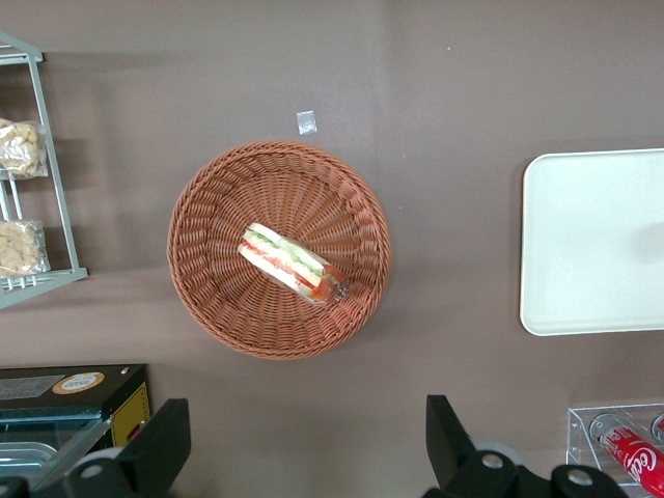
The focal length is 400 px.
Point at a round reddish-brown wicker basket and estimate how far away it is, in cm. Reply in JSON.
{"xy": [209, 281], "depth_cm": 57.6}
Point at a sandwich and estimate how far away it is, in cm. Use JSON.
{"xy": [291, 263], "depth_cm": 48.9}
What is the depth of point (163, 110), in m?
0.558
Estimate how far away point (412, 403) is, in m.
0.624
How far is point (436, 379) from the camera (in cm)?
61.7
